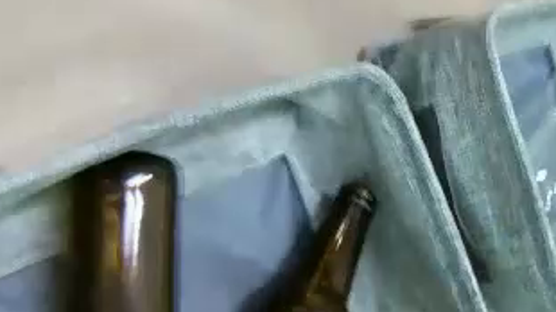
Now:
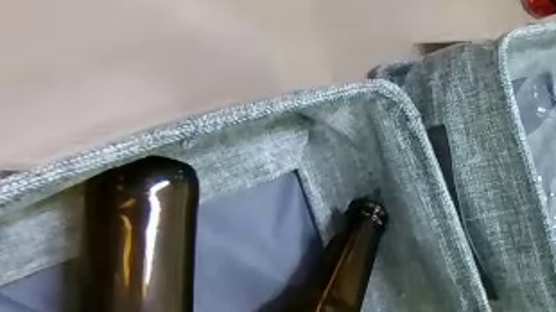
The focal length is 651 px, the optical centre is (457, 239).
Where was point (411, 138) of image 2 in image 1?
[397, 122]
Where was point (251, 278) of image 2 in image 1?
[240, 265]
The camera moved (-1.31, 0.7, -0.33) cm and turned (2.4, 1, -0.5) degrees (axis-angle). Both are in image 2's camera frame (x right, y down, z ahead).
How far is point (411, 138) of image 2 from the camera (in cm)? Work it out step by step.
Same point in image 1: (397, 122)
Lens distortion: small
With the camera's turn undone = (397, 122) rotated by (-2.4, -1, 0.5) degrees = (387, 149)
Parallax in x = 387 − 411 = -24 px
Pixels from centre = 387 − 457 = -70 px
Depth = (focal length × move right − pixels from centre × move ahead) ÷ parallax = (651 × (-1.31) − (-70) × (-0.33)) ÷ (-24) = (-852.81 − 23.1) ÷ (-24) = -875.91 ÷ (-24) = 36.5 cm
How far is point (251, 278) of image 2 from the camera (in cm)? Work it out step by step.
Same point in image 1: (240, 265)
Lens distortion: too large to triangulate
Depth ≈ 35.9 cm
